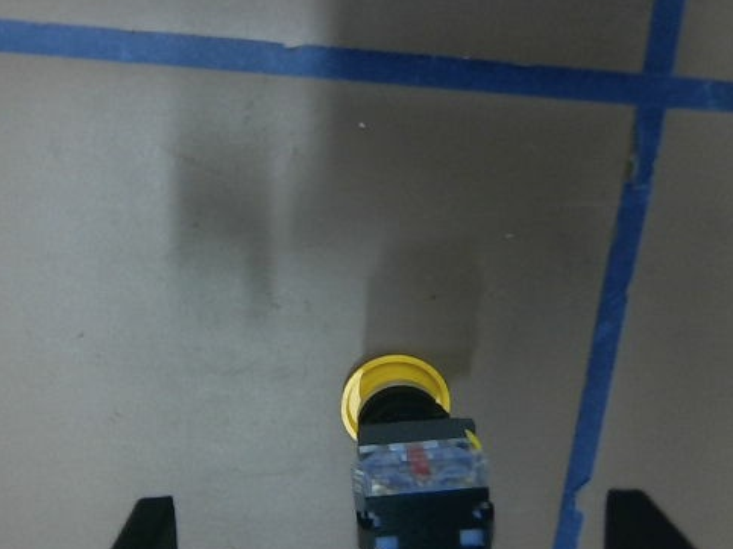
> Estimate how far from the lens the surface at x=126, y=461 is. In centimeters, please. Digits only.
25.4
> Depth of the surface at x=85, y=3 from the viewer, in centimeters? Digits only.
20.6
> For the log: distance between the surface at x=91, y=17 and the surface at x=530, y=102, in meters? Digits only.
0.139
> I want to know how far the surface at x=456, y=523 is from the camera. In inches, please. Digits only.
7.3
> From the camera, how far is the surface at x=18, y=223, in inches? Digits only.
8.8
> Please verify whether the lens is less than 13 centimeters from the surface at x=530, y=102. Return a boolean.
False
